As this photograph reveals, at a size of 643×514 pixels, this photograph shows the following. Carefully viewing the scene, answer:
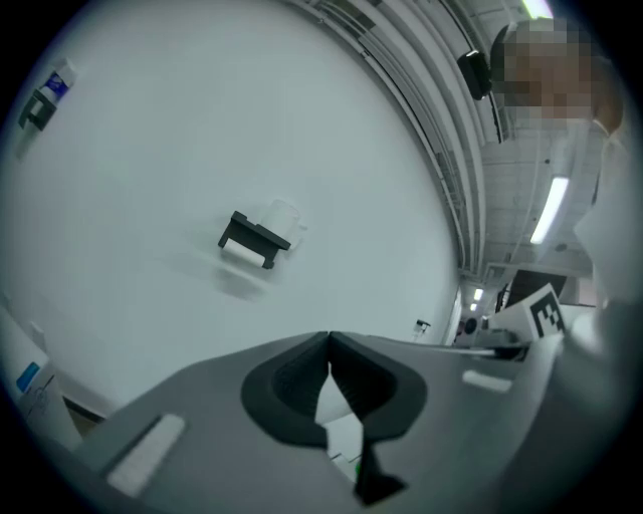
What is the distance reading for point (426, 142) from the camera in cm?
94.3

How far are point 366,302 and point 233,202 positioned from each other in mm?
734

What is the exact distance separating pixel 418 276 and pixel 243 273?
4.142ft

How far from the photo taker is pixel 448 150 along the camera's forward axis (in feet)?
3.212

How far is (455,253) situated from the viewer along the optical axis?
207.4cm

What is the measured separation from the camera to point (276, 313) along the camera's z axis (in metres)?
0.496

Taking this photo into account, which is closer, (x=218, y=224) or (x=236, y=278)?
(x=218, y=224)

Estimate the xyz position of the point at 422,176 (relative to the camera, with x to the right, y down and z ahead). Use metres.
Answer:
(0.833, -0.683, 1.054)

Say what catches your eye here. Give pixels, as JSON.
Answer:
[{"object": "holder", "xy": [253, 236]}]

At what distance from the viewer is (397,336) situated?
1.065 metres

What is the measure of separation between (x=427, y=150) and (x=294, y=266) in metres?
1.479

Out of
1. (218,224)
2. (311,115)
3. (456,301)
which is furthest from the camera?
(456,301)

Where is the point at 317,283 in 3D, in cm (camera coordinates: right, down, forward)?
(-2.1, 10.3, 58.0)

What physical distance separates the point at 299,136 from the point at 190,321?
0.711 metres

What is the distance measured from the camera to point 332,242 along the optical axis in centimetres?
59.6

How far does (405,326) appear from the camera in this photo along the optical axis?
1.133 meters

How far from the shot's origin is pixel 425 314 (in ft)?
4.661

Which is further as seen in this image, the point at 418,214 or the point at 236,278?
the point at 418,214
